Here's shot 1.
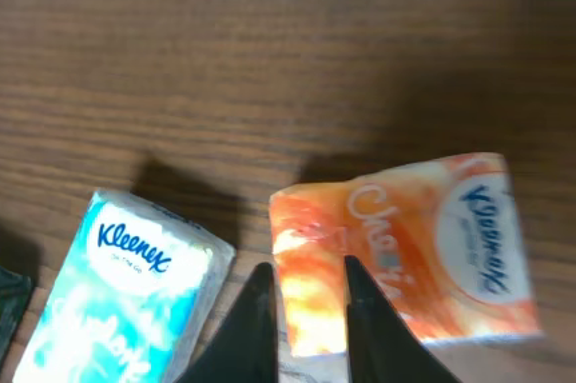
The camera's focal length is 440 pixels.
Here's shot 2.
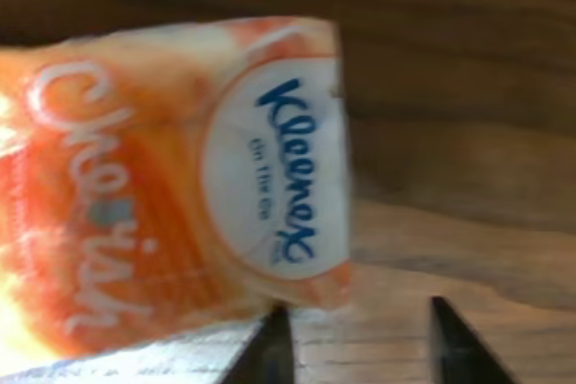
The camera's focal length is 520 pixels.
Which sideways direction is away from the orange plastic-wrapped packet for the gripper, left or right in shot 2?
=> right
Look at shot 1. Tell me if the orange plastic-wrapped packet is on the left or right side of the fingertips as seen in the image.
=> right
